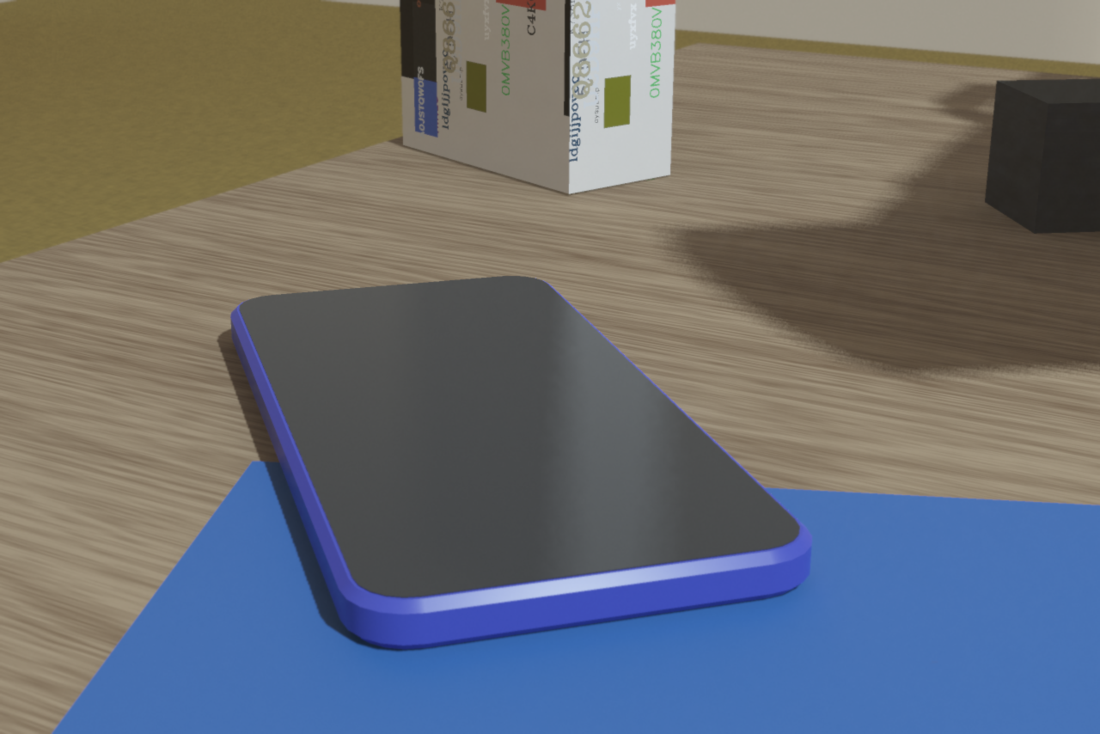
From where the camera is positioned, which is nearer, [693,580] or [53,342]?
[693,580]

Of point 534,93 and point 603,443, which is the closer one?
point 603,443

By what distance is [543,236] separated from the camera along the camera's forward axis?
453 millimetres

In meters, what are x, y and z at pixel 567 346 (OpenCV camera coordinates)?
(0.004, -0.004, 0.337)

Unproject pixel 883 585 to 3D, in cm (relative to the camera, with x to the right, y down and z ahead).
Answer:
(5.2, 3.4, 25.5)

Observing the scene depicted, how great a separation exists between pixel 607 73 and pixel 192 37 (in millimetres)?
4634

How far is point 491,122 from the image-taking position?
0.520m

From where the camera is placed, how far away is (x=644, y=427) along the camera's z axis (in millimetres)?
295

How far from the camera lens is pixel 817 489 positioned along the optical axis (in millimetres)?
292

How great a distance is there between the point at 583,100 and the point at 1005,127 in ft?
0.408

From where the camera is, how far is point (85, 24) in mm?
5150

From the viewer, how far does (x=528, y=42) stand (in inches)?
19.56

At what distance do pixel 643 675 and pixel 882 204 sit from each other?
28.9 centimetres

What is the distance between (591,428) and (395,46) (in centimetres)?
458.3

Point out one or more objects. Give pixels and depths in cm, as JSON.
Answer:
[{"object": "phone", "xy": [498, 466], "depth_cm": 27.8}]

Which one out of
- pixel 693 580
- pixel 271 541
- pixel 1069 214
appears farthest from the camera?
pixel 1069 214

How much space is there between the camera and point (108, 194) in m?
3.046

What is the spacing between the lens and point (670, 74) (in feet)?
1.675
